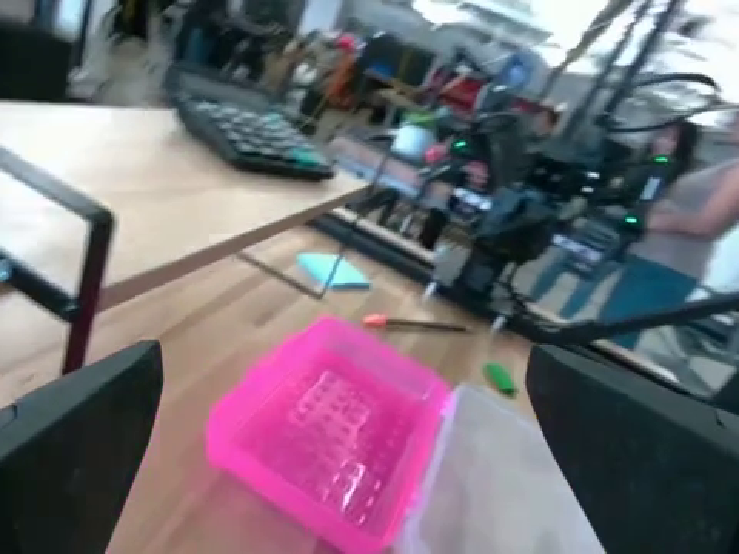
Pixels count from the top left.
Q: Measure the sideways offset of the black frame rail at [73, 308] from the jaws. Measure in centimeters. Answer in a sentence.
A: To line the gripper up with the black frame rail at [73, 308], it needs to move 9.8 centimetres to the left.
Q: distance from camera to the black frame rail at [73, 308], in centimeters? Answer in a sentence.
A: The distance from the camera to the black frame rail at [73, 308] is 18.3 centimetres.
